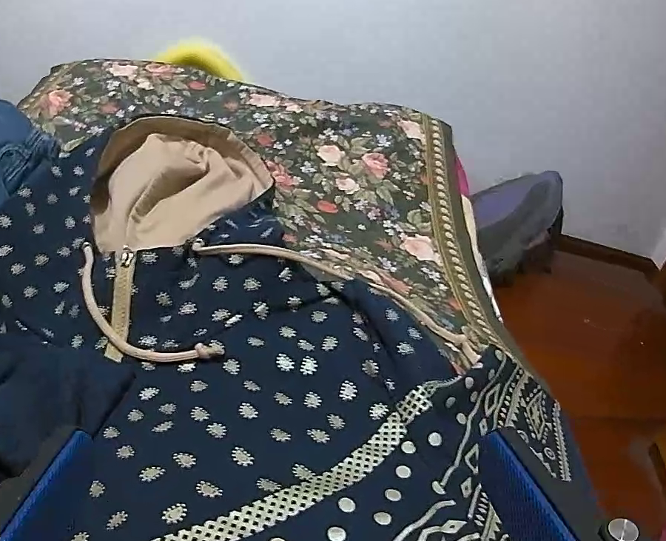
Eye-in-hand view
From the viewpoint of this photo, the hoodie at (238, 407) is 25 cm away.
Relative to the camera, the spot at (542, 348) sits at a depth of 124 cm.
The straight-line distance between the hoodie at (238, 407) and the spot at (542, 348) is 121 cm.
From the lens, the spot at (294, 6) is about 123 cm away.
Looking at the spot at (578, 306) and the spot at (388, 142), the camera sits closer to the spot at (388, 142).
The estimated distance from the spot at (578, 306) to the spot at (388, 142) is 112 cm.
